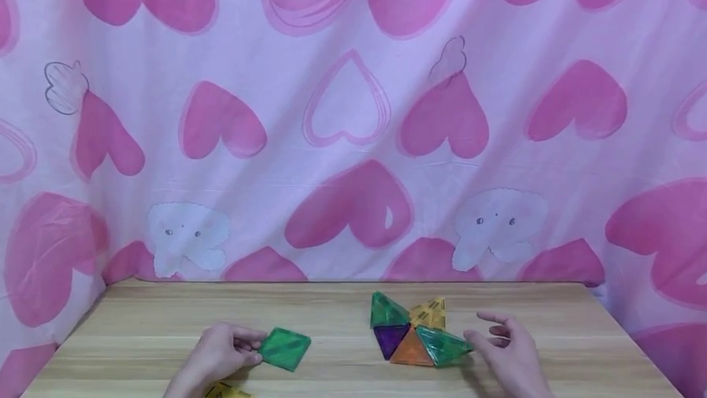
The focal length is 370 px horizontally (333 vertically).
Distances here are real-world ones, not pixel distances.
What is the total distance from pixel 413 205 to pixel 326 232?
17.8cm

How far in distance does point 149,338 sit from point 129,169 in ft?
1.064

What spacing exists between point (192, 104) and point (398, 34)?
0.338 meters

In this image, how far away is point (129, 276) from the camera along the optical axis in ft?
2.403

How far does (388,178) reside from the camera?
2.205 ft

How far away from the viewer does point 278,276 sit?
74.6 centimetres

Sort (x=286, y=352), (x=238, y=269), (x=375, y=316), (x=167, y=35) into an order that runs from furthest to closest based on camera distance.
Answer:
(x=238, y=269) → (x=375, y=316) → (x=286, y=352) → (x=167, y=35)

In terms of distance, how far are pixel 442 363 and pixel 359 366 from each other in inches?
5.31

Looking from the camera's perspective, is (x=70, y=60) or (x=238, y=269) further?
(x=238, y=269)

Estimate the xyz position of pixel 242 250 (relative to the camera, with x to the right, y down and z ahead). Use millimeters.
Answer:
(-225, 116, 719)

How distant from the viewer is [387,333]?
61.7 centimetres

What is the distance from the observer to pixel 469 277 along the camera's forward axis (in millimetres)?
774

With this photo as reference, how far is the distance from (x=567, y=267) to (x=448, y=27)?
0.580m

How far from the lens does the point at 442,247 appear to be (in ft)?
2.445

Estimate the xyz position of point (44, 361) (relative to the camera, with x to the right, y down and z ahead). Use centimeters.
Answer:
(-49.9, 28.9, 53.2)

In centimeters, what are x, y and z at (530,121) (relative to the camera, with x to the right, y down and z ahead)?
(29.7, -14.2, 65.5)

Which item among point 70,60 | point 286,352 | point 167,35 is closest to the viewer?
point 70,60

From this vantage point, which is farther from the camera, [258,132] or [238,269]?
[238,269]

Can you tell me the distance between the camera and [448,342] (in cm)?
59.7

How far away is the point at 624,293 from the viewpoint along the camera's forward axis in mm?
738

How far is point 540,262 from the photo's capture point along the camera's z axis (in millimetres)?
781

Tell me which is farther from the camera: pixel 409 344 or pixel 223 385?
pixel 409 344

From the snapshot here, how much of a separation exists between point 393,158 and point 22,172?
57.5 cm
